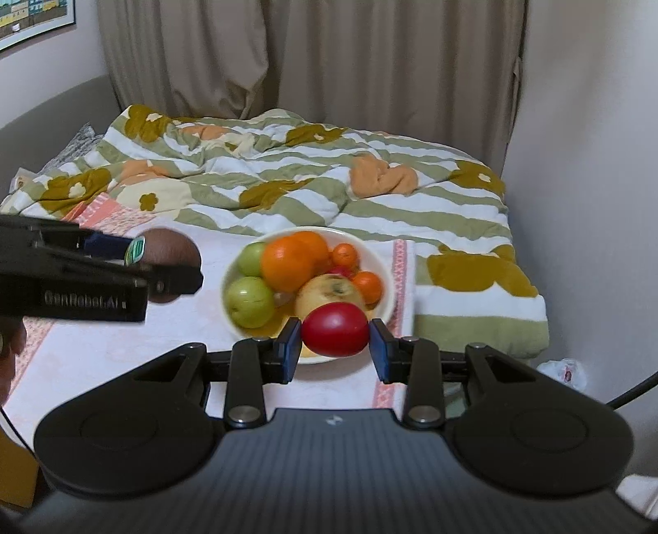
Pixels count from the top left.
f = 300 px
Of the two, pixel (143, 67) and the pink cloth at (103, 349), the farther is pixel (143, 67).
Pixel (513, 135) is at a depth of 40.8 inches.
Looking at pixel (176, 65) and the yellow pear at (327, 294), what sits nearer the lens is the yellow pear at (327, 294).
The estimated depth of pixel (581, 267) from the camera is 22.7 inches.
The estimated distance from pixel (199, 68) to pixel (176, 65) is 5.7 inches.
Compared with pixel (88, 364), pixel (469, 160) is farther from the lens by 31.9 inches.
